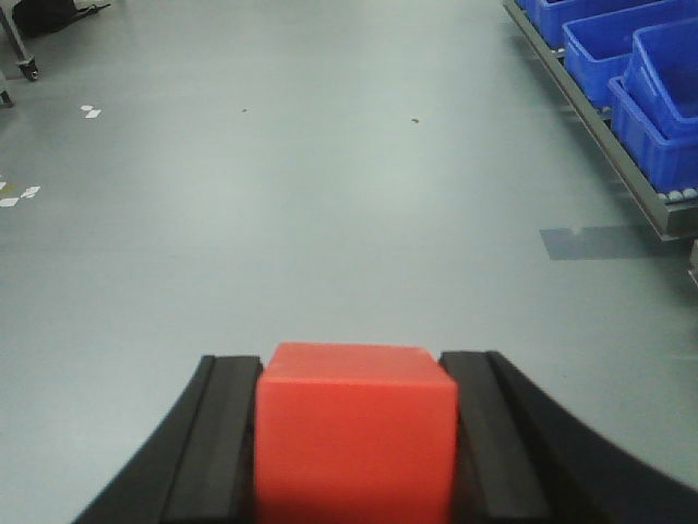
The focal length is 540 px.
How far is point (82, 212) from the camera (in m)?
1.775
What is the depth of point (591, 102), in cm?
149.6
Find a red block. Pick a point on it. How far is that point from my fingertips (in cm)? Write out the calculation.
Where the fingertips would meet: pixel (348, 378), depth ≈ 12.0 cm
Red block: pixel (354, 438), depth ≈ 8.8 cm
Ahead = object depth - fingertip depth = 8.8 - 12.0 = -3.2 cm
Right of the fingertips ≈ 0.1 cm
Down from the fingertips ≈ 0.1 cm
Straight-line distance = √(ahead² + right² + down²) = √((-3.2)² + 0.1² + 0.1²) = 3.2 cm
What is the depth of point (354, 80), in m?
2.467
